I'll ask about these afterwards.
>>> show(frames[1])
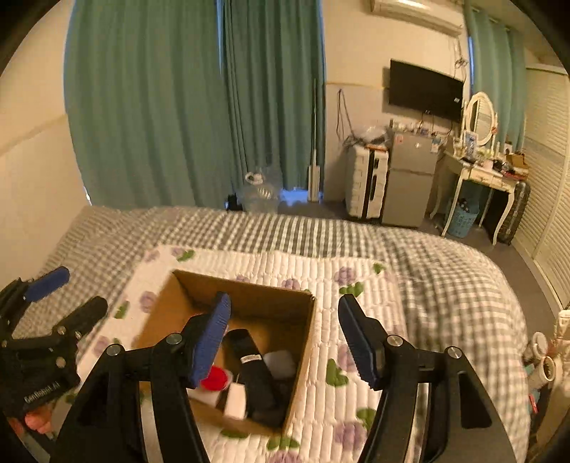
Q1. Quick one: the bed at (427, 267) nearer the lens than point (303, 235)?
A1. yes

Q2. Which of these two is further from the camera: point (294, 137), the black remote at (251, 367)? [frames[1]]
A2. Of point (294, 137) and the black remote at (251, 367), the one farther from the camera is point (294, 137).

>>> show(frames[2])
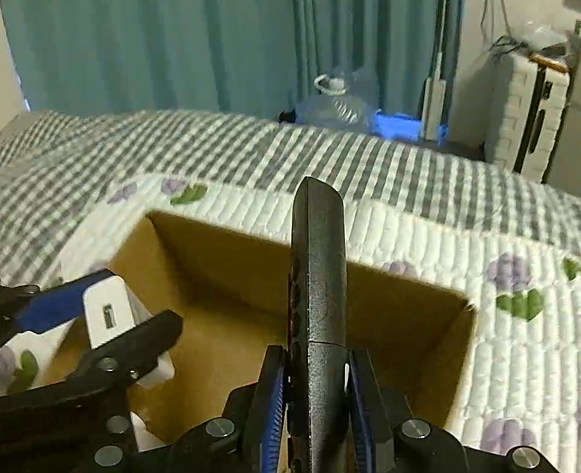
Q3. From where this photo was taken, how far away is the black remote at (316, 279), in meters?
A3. The distance between the camera and the black remote at (316, 279) comes out to 0.11 m.

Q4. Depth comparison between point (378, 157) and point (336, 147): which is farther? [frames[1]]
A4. Seen from the camera, of point (378, 157) and point (336, 147) the further one is point (336, 147).

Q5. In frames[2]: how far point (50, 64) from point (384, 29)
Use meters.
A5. Straight-line distance, point (50, 64) to point (384, 29): 1.63 m.

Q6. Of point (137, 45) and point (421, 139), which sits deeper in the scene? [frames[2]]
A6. Between point (421, 139) and point (137, 45), the one that lies farther from the camera is point (421, 139).

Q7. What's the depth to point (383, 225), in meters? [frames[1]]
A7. The estimated depth of point (383, 225) from the camera is 1.74 m.

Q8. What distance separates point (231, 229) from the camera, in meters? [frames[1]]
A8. In camera coordinates, point (231, 229) has a depth of 0.54 m.

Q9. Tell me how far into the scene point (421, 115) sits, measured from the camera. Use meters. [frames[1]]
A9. Seen from the camera, point (421, 115) lies at a depth of 1.43 m.

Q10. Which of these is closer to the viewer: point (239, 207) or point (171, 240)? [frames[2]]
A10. When point (239, 207) and point (171, 240) are compared by distance to the camera, the closer is point (171, 240).

